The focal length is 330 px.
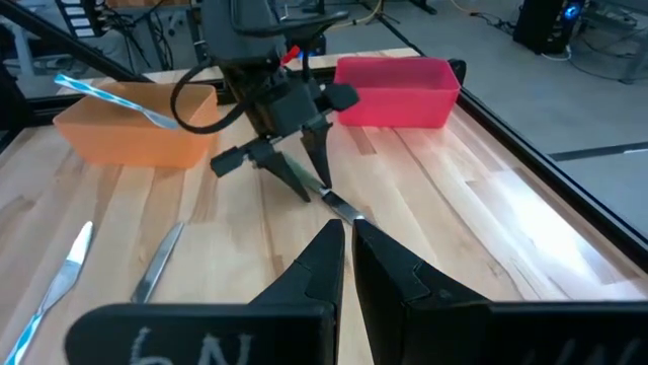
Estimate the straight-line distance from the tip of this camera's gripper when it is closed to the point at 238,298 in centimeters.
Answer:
22.8

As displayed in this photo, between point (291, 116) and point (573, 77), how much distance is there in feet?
10.206

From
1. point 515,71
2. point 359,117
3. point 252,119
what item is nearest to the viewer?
point 252,119

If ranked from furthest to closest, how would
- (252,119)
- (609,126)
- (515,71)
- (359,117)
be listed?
(515,71) → (609,126) → (359,117) → (252,119)

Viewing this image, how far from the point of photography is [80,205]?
399mm

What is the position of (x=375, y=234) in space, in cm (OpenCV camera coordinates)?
(1.5, 1.5, 9.3)

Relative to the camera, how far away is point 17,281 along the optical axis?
319 mm

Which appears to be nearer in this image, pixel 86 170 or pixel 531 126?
pixel 86 170

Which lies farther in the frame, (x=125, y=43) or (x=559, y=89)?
(x=559, y=89)

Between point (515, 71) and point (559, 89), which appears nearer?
point (559, 89)

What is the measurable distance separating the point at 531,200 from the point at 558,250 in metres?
0.074

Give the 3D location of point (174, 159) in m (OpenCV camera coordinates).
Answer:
(-0.194, -0.027, 0.440)

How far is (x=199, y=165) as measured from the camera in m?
0.456

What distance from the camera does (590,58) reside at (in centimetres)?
283.2

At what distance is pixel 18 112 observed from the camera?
1.726 feet

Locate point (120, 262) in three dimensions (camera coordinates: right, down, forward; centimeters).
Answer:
(-20.3, 8.3, 33.5)

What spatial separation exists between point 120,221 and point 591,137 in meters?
2.413

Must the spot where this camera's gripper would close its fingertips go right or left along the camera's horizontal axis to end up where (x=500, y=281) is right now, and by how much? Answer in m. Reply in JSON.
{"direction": "right", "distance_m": 0.159}

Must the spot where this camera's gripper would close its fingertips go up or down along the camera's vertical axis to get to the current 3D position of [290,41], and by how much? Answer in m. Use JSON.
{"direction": "up", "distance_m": 0.141}

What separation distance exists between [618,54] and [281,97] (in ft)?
12.332

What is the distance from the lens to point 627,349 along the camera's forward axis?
0.036m

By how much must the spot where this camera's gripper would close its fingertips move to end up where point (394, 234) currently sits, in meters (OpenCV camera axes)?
(0.069, 0.040, 0.245)

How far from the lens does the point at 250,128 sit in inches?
20.86

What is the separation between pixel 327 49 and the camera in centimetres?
317.3

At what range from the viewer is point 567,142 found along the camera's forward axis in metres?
1.894

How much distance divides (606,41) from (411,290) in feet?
13.686

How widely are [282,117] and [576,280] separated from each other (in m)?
0.316
